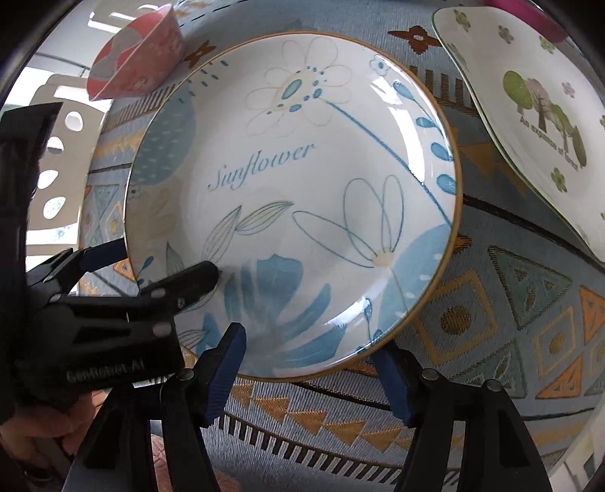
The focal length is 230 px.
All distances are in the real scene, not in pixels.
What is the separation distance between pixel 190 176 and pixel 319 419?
0.197 meters

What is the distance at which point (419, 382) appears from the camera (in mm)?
67

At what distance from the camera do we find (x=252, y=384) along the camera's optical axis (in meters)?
0.146

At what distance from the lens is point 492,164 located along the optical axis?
9.0 cm

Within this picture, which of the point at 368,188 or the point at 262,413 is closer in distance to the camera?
the point at 368,188

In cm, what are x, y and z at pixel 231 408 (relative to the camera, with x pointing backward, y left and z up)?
(-15.5, 5.8, -11.2)

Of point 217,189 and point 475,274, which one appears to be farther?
point 217,189

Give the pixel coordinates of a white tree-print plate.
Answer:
(529, 113)

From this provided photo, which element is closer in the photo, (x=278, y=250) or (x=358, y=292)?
(x=358, y=292)

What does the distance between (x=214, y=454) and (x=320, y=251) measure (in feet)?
0.759

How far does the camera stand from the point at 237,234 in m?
0.141

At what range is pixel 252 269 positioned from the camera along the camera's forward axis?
0.136 meters

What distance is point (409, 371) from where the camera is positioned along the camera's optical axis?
7.3 cm

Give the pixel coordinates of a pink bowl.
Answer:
[136, 64]

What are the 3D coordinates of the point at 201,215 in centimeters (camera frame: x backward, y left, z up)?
(-15.0, 7.2, 3.6)

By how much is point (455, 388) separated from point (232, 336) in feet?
0.306

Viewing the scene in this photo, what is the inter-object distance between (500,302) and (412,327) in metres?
0.057

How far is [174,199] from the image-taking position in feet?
0.497

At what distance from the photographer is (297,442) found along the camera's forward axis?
0.140m
